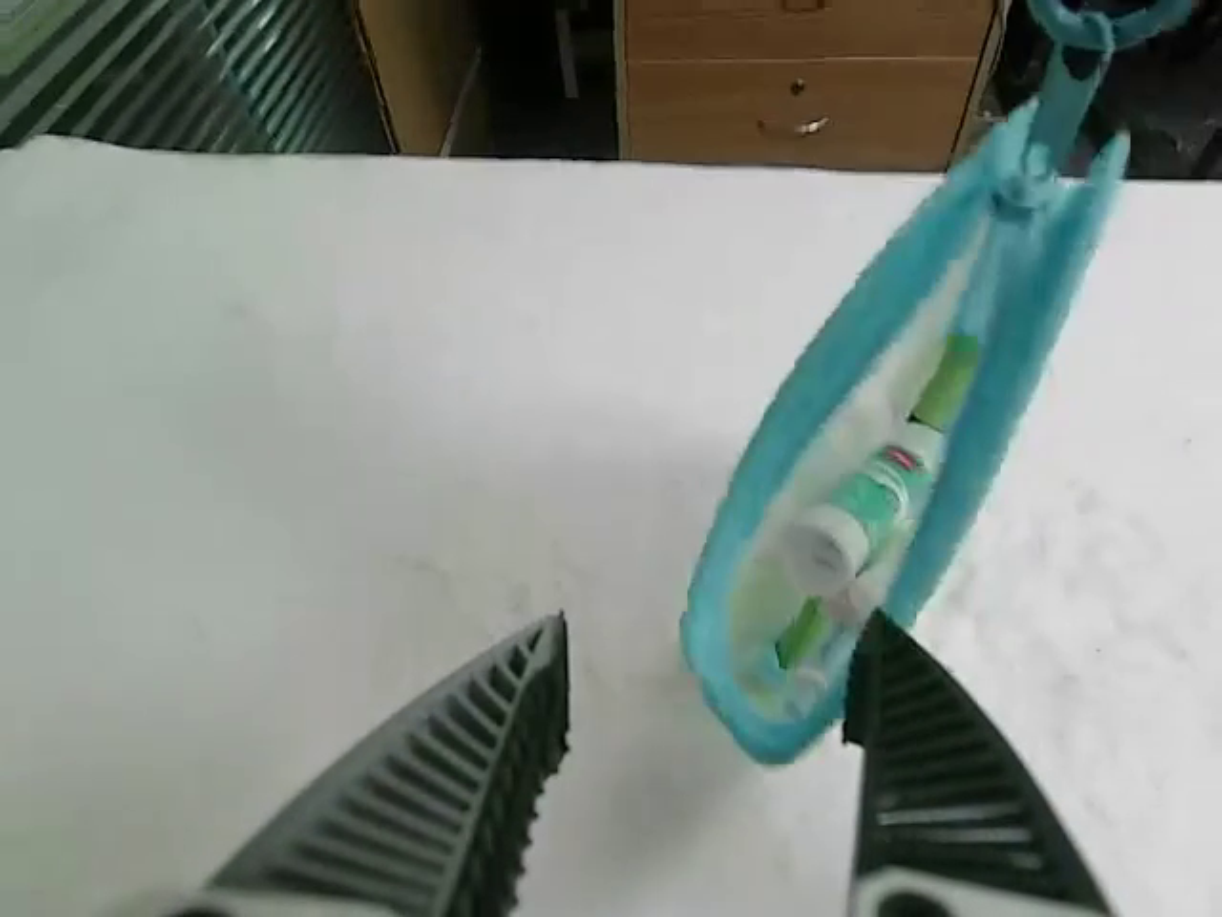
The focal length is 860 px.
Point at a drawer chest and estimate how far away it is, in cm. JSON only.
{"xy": [833, 85], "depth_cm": 129.4}
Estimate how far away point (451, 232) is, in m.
0.516
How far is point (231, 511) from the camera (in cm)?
39.7
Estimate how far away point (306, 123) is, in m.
1.088
